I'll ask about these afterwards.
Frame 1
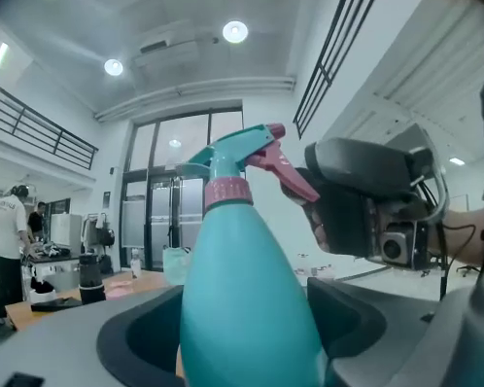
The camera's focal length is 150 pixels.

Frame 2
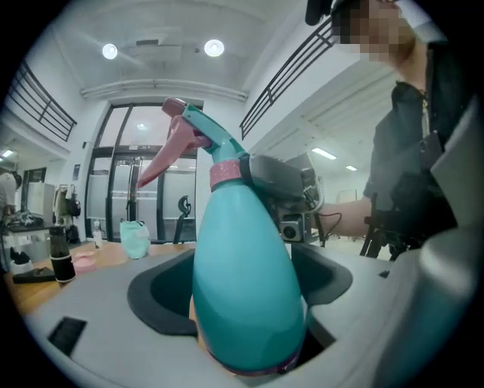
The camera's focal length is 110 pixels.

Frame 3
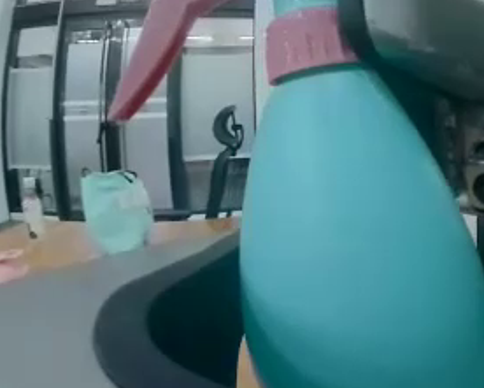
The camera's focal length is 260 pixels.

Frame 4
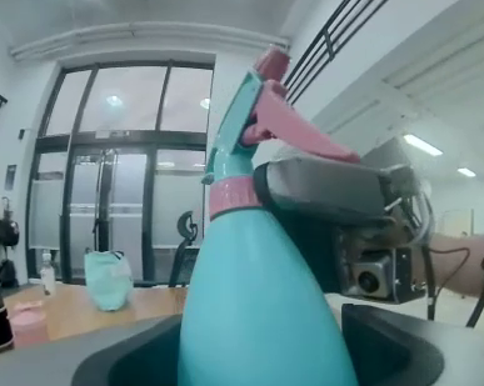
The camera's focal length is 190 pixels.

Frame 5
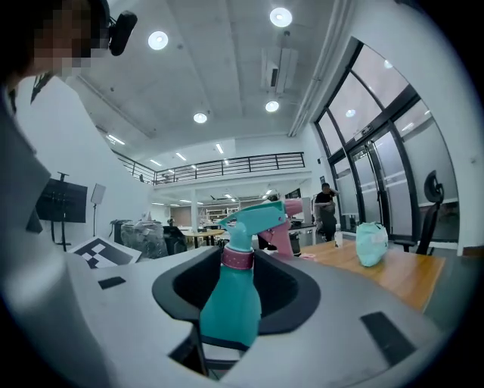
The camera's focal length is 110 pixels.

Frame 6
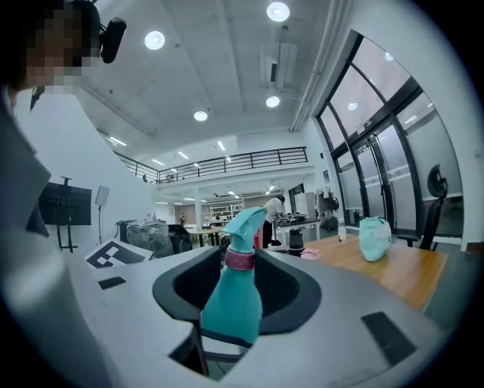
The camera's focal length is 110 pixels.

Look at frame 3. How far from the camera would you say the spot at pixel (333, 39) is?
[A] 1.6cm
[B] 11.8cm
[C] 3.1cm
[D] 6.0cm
D
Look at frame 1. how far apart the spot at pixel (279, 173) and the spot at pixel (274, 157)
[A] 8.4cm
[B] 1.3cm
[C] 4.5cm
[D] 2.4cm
D
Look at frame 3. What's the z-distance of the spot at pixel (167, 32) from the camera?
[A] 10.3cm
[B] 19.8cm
A
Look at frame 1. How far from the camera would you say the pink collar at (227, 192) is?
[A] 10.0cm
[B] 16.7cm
A
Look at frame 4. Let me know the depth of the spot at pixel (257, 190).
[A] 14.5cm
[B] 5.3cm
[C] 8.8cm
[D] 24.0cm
C
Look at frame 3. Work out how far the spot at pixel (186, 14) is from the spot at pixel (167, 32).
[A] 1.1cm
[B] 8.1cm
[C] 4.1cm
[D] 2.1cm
A
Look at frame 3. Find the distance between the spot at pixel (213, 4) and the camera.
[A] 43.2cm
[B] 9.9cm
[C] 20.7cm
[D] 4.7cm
B
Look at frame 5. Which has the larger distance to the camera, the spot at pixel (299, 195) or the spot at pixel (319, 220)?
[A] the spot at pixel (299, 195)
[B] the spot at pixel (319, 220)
A
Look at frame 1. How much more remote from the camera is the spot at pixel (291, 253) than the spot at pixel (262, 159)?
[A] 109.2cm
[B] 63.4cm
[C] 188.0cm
C
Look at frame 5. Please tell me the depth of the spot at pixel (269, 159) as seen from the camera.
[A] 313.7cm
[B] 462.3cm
B
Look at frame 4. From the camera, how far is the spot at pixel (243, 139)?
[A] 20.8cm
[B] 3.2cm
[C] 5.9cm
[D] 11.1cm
D
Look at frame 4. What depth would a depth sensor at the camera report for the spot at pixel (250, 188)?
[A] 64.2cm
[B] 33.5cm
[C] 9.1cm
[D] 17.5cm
C
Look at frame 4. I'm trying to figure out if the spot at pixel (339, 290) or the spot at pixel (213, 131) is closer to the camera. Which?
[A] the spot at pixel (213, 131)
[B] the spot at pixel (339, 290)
B
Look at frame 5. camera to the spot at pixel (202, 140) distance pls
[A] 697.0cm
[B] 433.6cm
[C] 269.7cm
B
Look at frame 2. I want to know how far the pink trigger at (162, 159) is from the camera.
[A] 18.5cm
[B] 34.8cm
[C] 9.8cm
C
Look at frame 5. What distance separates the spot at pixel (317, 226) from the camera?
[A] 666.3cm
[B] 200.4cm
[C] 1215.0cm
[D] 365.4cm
B
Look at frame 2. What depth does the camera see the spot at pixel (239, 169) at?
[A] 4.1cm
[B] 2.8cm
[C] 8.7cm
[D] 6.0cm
C
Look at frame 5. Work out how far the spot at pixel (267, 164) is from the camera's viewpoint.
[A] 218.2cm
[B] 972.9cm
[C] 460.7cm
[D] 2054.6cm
C
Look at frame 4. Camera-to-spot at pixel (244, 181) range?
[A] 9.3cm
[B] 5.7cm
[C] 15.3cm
A
